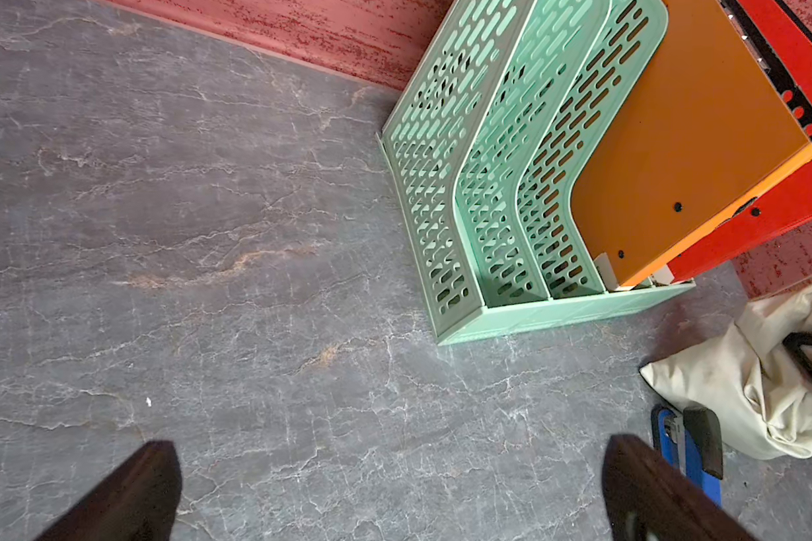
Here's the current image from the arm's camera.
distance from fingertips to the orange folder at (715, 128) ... 0.382 m
